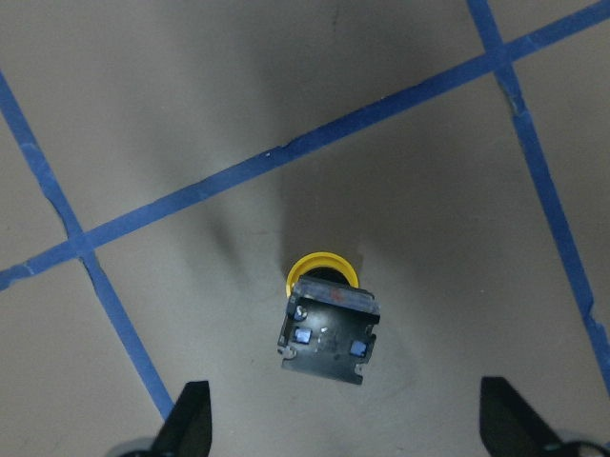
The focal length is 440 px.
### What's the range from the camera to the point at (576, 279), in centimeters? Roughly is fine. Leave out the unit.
24

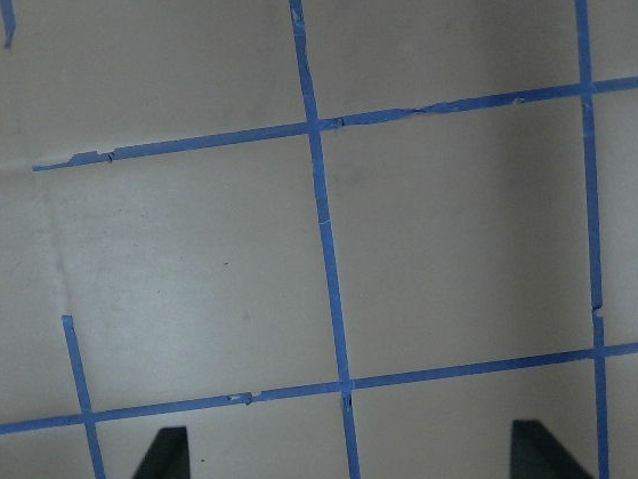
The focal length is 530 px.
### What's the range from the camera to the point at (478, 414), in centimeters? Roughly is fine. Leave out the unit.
50

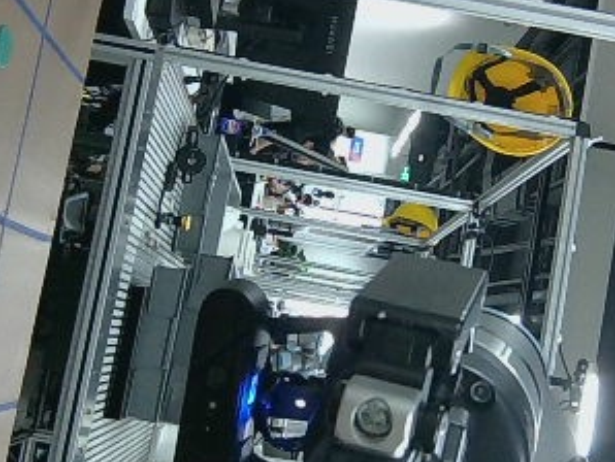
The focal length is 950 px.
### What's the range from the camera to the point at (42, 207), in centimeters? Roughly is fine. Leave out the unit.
132

